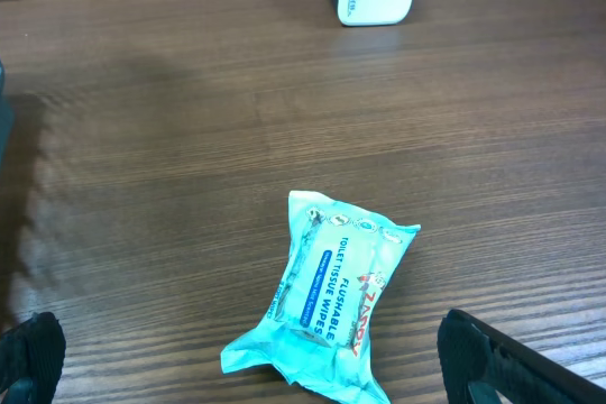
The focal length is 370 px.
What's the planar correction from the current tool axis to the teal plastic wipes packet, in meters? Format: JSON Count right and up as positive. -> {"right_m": 0.027, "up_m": -0.060}
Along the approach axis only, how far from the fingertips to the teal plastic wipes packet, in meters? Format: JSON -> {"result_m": 0.055}
